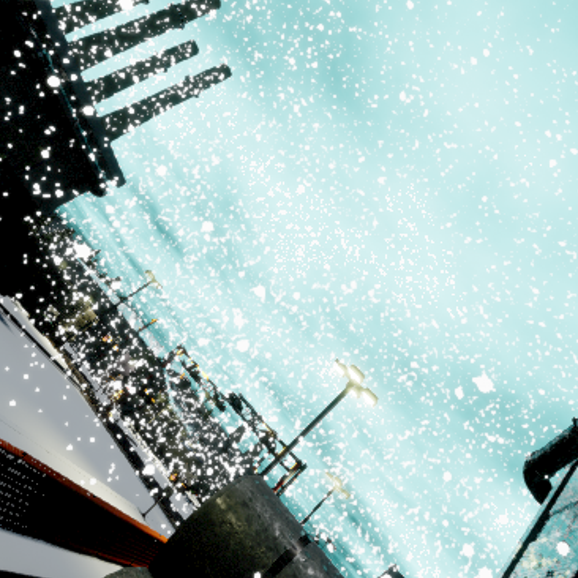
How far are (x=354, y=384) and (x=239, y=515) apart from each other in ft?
50.2

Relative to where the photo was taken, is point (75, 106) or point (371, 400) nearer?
point (371, 400)

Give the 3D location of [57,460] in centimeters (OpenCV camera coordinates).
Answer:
(-718, 516, 1814)

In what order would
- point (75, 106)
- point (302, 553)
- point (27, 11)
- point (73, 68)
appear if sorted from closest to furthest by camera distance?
1. point (302, 553)
2. point (27, 11)
3. point (73, 68)
4. point (75, 106)

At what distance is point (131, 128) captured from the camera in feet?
44.3

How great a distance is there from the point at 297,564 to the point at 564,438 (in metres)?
16.0

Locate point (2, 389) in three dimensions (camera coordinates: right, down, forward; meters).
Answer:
(-9.67, 3.14, 19.37)

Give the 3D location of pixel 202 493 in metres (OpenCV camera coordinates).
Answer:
(-11.86, 28.94, 82.49)

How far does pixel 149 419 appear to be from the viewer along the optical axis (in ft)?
282

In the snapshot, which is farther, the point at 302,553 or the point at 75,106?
the point at 75,106

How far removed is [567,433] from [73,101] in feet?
106

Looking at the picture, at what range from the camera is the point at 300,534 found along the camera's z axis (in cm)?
792

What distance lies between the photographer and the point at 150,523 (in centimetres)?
2790

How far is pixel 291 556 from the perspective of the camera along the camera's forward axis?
24.4 feet

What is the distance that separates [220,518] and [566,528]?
16877 millimetres

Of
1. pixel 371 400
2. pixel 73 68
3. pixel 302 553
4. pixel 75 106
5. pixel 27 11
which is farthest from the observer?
pixel 75 106

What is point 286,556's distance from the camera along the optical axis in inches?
292

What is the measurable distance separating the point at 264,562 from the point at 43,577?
17.5 ft

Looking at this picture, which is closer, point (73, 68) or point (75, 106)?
point (73, 68)

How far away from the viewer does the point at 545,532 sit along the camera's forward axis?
21.2 m

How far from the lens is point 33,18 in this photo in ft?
82.0

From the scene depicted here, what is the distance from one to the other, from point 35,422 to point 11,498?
11.8 metres

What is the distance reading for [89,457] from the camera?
26.6 m
